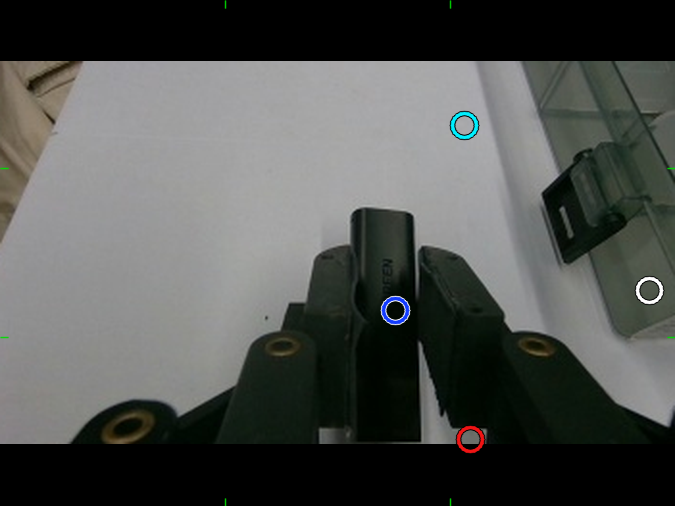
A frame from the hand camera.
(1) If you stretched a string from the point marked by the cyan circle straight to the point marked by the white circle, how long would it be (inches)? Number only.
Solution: 3.5
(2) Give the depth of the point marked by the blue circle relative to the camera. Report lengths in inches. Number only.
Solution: 3.4
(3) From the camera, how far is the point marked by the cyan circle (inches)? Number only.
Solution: 6.5
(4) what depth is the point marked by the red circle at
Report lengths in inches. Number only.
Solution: 4.3
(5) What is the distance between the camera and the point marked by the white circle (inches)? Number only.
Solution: 4.3
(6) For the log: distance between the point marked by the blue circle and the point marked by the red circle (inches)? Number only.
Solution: 1.9
